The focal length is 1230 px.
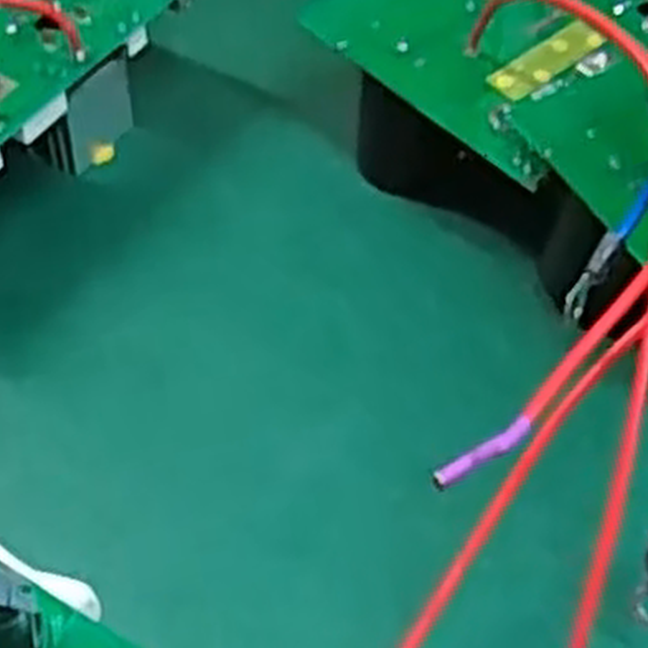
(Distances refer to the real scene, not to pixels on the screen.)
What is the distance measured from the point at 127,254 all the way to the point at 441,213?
116mm

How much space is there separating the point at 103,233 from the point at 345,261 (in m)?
0.090

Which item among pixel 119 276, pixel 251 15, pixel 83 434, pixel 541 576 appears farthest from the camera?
pixel 251 15

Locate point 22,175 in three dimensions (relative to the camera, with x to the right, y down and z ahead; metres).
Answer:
(-0.113, -0.056, 0.466)

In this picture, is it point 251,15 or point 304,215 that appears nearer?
point 304,215

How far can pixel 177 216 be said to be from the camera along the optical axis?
0.462 metres

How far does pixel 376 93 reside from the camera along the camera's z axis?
18.12 inches

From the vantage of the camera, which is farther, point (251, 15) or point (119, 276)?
point (251, 15)

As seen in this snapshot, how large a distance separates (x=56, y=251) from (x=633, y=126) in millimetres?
208

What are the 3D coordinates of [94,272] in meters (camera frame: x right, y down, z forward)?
(-0.082, -0.018, 0.443)

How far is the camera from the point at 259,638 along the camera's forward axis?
1.158 ft

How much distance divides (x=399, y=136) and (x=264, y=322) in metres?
0.091

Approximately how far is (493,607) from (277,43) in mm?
263

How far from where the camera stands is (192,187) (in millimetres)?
472

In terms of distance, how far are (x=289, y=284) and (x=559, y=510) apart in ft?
0.428

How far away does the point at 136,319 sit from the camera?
431 mm

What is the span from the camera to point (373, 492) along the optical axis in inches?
15.43

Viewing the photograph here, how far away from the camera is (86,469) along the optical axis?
0.390 meters

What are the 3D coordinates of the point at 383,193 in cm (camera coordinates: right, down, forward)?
(2.3, -4.9, 46.4)

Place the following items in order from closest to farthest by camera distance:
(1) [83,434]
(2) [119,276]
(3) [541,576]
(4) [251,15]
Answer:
1. (3) [541,576]
2. (1) [83,434]
3. (2) [119,276]
4. (4) [251,15]

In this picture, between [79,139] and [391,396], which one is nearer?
[391,396]

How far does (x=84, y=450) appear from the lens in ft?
1.294

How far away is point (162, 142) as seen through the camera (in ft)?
1.594
